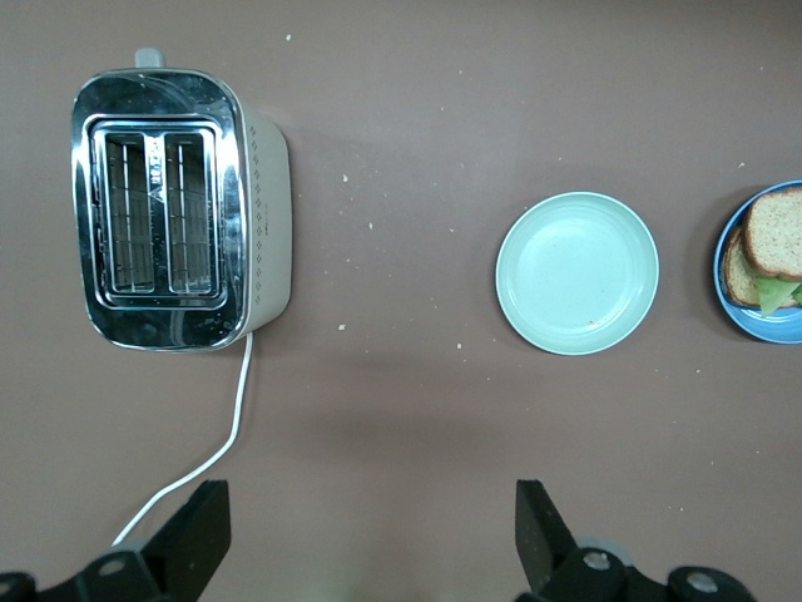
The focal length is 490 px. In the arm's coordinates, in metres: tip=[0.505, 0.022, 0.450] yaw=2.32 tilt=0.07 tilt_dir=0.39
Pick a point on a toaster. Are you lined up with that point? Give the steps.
Toaster: pixel (182, 169)
Spot straight below the gripper: (406, 299)
Gap right in the image ≈ -0.199 m
Gap up in the image ≈ 0.146 m
Image right, in the arm's axes = (cos(yaw), sin(yaw)) = (cos(2.32), sin(2.32)) = (-0.681, 0.732)
Image up, in the arm's axes = (-sin(yaw), cos(yaw)) = (-0.732, -0.681)
Move = gap right × image right + gap up × image up = -0.199 × (-0.681, 0.732) + 0.146 × (-0.732, -0.681) = (0.029, -0.245) m
New position = tip + move = (0.505, 0.022) + (0.029, -0.245) = (0.534, -0.223) m
Distance to move = √(0.029² + (-0.245)²) = 0.247 m
Lined up (within 0.02 m)? 0.247 ≥ 0.02, so no
